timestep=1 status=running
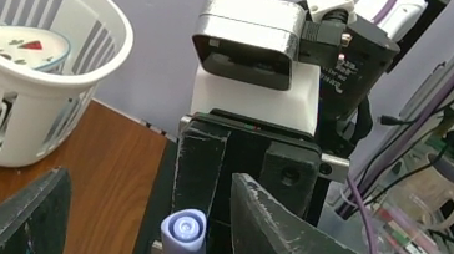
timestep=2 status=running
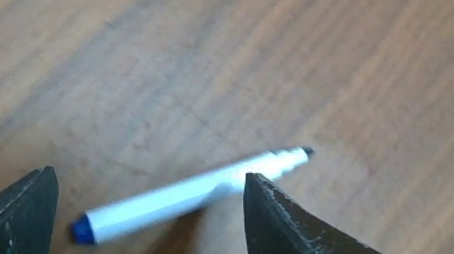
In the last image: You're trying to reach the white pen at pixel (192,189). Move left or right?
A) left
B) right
B
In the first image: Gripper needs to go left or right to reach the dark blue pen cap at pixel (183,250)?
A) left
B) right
B
